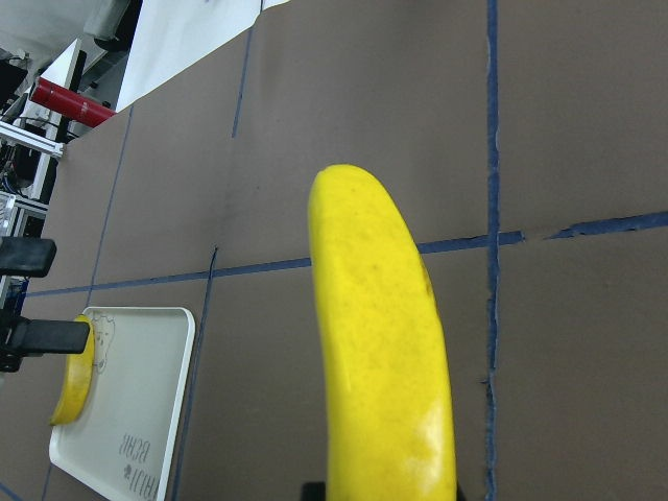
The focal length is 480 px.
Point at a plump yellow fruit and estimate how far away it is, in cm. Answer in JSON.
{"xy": [390, 453], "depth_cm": 10.9}
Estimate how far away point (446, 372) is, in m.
0.123
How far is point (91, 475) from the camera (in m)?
0.729
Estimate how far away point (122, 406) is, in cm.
72.5
